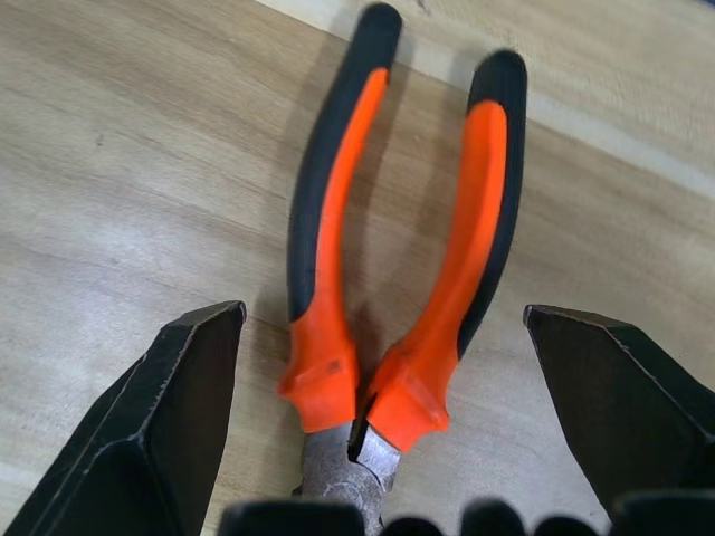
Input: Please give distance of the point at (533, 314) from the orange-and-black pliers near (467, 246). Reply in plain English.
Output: The vector from the point at (533, 314) to the orange-and-black pliers near (467, 246) has a length of 0.9 inches.
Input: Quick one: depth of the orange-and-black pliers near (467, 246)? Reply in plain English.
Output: The distance from the camera to the orange-and-black pliers near (467, 246) comes out to 4.3 inches.
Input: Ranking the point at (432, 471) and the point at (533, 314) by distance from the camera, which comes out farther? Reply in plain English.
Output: Looking at the point at (432, 471) and the point at (533, 314), the one further back is the point at (432, 471).
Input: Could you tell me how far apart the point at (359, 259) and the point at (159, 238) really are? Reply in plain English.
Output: Between the point at (359, 259) and the point at (159, 238), the distance is 2.2 inches.
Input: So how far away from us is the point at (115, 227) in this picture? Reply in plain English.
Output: The range from the camera to the point at (115, 227) is 4.6 inches.
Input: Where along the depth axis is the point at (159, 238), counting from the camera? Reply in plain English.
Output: From where the picture was taken, the point at (159, 238) is about 4.7 inches away.
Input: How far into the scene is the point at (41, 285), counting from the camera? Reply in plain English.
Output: Measured from the camera, the point at (41, 285) is 4.5 inches away.
